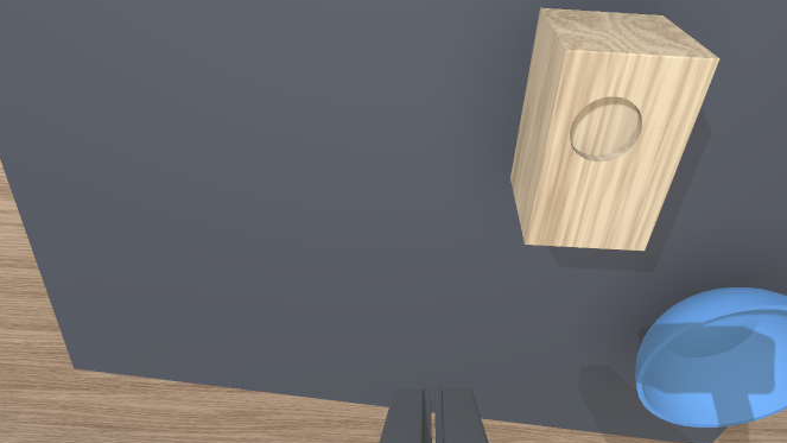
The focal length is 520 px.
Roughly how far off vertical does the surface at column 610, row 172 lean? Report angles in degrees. 90
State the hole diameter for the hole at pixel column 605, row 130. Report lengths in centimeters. 2.6
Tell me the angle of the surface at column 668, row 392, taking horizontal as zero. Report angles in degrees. 62
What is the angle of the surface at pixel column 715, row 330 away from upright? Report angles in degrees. 90
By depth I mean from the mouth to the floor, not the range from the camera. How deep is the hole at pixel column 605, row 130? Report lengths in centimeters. 0.5
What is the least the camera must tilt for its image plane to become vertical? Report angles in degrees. 54
